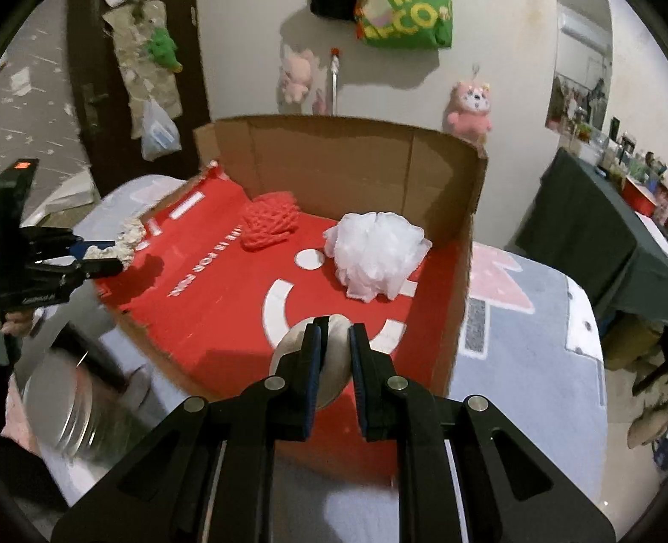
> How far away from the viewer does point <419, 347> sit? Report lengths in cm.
20.7 centimeters
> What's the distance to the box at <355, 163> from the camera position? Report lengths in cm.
27.7 centimeters
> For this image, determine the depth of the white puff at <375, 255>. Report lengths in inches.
8.9 inches
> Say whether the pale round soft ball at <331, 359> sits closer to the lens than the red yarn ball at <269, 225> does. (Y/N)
Y
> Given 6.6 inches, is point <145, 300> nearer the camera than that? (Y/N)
N
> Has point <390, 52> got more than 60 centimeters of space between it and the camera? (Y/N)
Y
